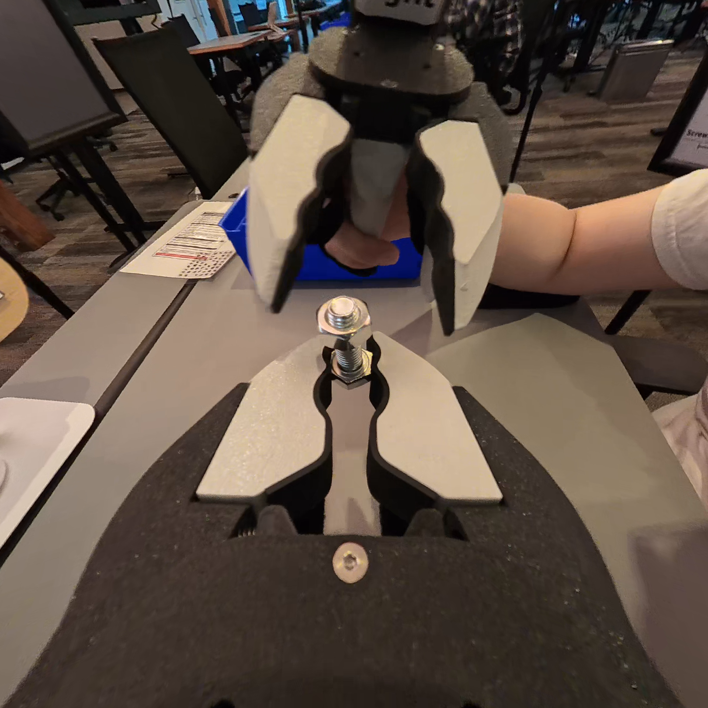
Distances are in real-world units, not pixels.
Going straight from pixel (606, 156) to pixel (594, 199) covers 75.6 cm.
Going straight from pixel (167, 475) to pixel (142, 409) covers 34.8 cm.
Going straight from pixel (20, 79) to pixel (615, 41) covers 626.8 cm.
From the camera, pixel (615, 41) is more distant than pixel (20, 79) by 328.5 cm.
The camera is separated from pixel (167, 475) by 6.6 cm.
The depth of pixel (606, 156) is 225.9 cm.
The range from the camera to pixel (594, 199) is 188.3 cm.
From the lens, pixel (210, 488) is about 6.4 cm away.
